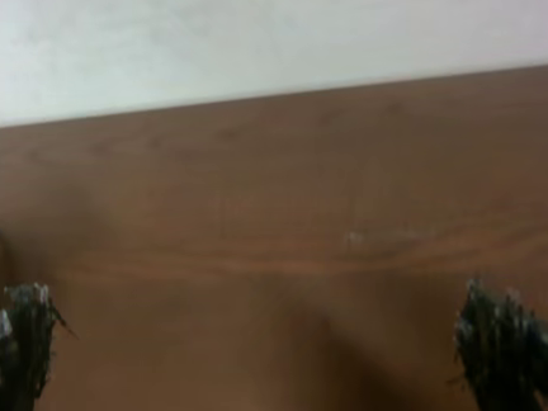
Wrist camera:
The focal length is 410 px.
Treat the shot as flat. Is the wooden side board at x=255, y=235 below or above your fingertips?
In the shot, the wooden side board at x=255, y=235 is above the fingertips.
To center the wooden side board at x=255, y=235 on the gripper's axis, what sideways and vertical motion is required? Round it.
Shift 0.01m to the right and 0.15m down.
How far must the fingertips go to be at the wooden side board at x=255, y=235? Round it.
Distance is 0.31m.
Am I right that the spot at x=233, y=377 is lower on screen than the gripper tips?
Yes.
